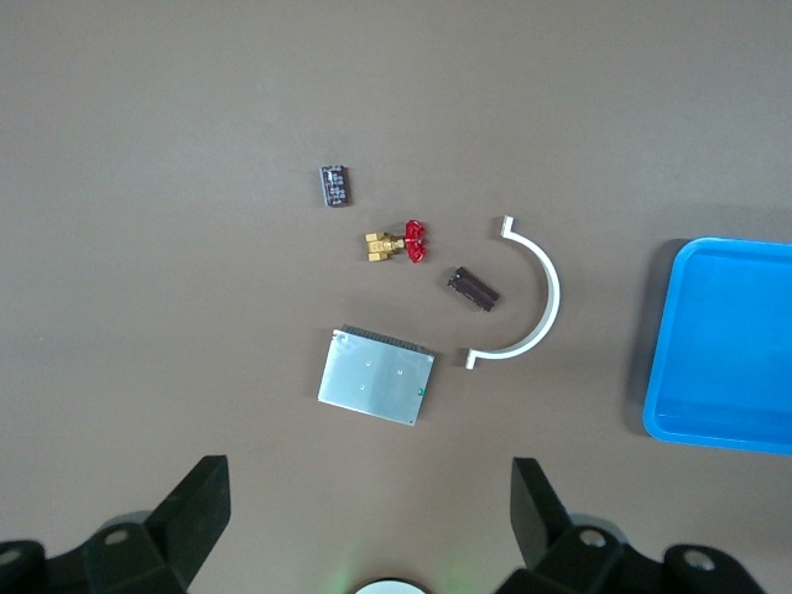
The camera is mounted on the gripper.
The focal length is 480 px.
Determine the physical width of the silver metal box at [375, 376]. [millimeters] Probably around 128 mm.
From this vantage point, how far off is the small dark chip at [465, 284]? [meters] It's 0.592 m away.
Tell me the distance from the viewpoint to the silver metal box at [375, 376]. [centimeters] Depth: 60.8 cm.
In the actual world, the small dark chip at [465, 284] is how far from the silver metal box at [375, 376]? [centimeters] That's roughly 16.3 cm.
